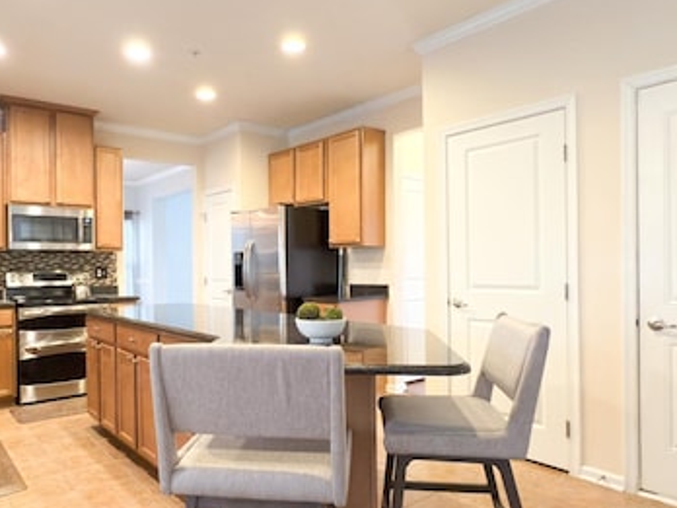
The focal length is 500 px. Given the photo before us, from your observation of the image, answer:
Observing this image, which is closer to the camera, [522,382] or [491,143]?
[522,382]

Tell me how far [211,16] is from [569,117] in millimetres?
2169

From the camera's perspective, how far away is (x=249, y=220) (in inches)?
202

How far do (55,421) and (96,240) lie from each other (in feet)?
6.05

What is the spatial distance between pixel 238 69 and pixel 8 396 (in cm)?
330

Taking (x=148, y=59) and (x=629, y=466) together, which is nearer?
(x=629, y=466)

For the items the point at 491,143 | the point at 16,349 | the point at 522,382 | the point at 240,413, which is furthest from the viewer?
the point at 16,349

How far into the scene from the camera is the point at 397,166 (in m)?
4.65

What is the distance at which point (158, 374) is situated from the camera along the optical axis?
1.20m

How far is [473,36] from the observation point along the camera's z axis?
330 cm

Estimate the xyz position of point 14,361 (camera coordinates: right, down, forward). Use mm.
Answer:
(-2740, 900, 3900)

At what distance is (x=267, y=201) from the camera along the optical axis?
5.55m

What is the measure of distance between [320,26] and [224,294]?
3.30 meters

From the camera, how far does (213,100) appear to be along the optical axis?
4583mm

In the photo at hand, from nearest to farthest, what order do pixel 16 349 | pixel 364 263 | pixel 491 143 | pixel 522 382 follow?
pixel 522 382 → pixel 491 143 → pixel 16 349 → pixel 364 263

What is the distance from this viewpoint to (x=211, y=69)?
12.7 ft

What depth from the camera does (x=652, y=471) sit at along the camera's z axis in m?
2.62

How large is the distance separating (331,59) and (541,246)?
204cm

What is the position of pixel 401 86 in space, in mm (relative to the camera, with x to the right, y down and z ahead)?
(513, -1446, 4464)

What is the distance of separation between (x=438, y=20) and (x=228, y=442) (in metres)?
2.87

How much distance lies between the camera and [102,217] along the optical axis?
15.6 ft

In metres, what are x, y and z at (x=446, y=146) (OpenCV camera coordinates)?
(0.69, -0.70, 3.42)
